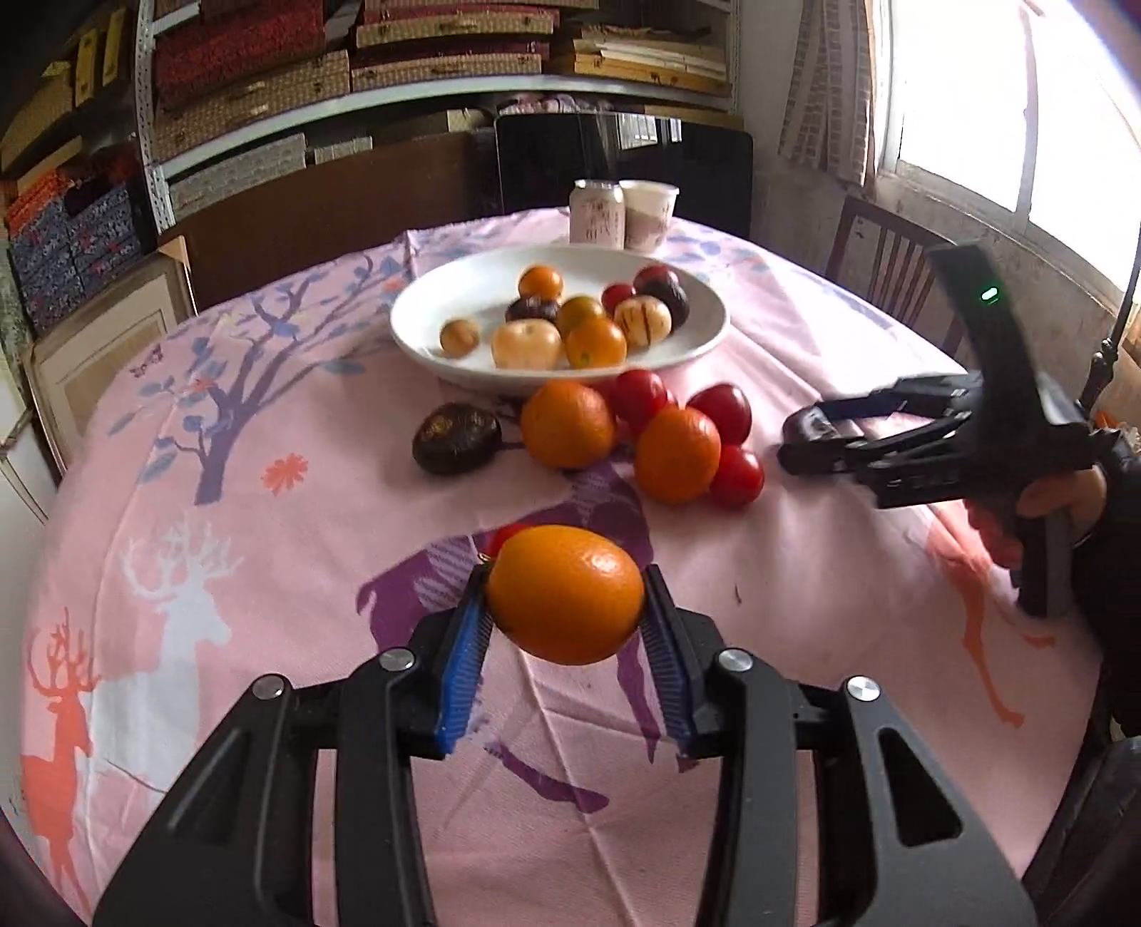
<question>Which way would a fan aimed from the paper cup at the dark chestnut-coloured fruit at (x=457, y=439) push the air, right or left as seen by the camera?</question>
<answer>Left.</answer>
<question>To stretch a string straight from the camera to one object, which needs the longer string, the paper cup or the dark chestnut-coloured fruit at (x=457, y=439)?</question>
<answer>The paper cup.</answer>
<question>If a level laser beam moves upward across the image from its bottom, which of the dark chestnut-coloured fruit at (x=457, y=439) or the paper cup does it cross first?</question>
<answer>The dark chestnut-coloured fruit.</answer>
